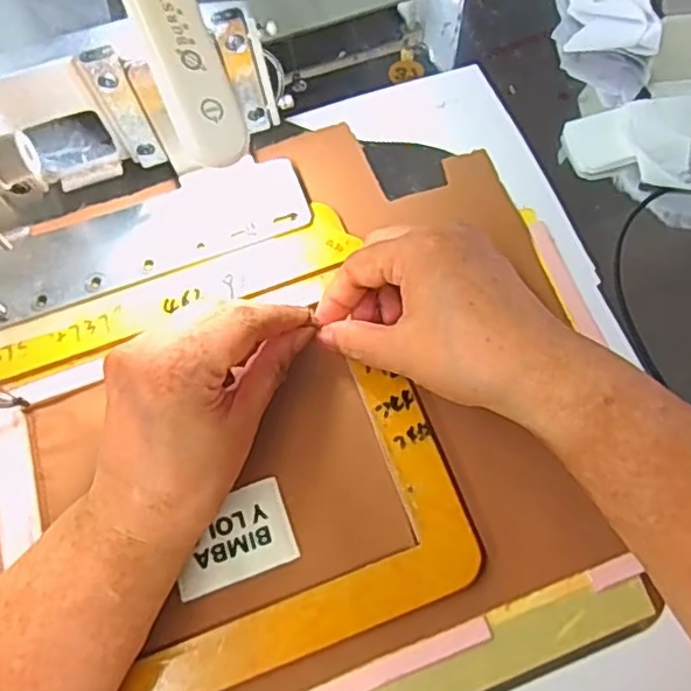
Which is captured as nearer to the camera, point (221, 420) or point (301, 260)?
point (221, 420)

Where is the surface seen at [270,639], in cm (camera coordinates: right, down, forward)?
(-3.4, 13.3, 30.9)

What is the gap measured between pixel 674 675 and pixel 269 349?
0.236 meters

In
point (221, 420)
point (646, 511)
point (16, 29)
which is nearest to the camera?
point (646, 511)

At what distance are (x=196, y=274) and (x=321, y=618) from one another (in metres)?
0.189

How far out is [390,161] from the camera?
1.327 feet

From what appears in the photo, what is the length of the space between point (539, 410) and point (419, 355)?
57mm

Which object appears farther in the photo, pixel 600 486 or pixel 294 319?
pixel 294 319

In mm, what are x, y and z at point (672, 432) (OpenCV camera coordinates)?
(131, 35, 262)

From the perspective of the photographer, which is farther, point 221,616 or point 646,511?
point 221,616

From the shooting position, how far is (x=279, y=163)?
0.392m

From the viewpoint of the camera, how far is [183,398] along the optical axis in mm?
276

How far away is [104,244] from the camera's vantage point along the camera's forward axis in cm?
38.0

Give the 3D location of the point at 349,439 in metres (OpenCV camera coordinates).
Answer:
(0.002, 0.048, 0.341)

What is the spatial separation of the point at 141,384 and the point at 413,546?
147mm

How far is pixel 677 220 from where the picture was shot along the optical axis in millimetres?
396

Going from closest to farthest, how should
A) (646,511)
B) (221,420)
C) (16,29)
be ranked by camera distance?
(646,511)
(221,420)
(16,29)

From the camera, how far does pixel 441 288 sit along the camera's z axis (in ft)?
0.923

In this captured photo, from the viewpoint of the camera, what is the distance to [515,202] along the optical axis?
15.32 inches

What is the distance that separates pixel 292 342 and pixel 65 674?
0.164m

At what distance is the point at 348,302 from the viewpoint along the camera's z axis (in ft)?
1.093

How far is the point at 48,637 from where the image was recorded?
0.266 meters

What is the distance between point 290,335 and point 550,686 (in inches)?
7.85
